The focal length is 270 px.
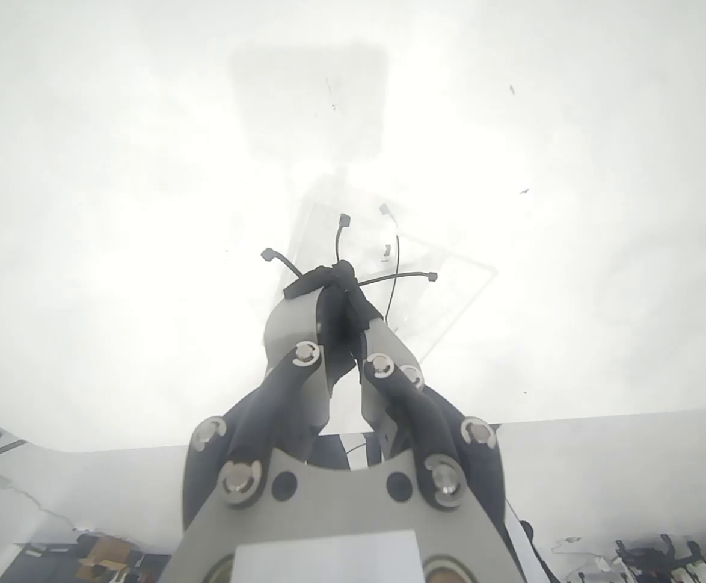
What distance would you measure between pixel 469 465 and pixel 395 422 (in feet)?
0.07

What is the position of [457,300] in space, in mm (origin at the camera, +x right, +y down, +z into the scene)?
(71, 6, 184)

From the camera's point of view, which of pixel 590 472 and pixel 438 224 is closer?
pixel 438 224

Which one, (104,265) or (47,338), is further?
(47,338)

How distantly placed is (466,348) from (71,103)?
0.889 feet

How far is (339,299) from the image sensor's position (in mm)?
126

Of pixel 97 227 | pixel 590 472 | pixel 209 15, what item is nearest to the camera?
pixel 209 15

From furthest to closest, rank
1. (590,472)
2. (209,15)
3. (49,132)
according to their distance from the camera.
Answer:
(590,472), (49,132), (209,15)

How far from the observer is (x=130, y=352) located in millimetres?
223

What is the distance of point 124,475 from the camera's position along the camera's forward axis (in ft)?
6.36

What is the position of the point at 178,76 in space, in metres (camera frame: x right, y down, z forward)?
(-0.077, -0.095, 0.118)

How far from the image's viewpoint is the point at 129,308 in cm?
19.5

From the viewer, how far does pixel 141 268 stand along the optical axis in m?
0.17

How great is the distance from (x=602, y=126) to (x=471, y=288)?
3.79 inches

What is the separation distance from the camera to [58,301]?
192 mm

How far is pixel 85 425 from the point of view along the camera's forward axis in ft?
0.97

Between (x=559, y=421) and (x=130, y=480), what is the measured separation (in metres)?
2.94

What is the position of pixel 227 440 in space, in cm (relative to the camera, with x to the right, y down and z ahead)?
(-3.4, 4.1, 7.1)

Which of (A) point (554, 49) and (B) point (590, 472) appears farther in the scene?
(B) point (590, 472)

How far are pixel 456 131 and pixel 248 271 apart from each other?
0.14 meters

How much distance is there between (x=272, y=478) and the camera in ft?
0.20

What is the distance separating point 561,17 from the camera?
0.349 ft

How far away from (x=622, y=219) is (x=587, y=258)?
2.4cm
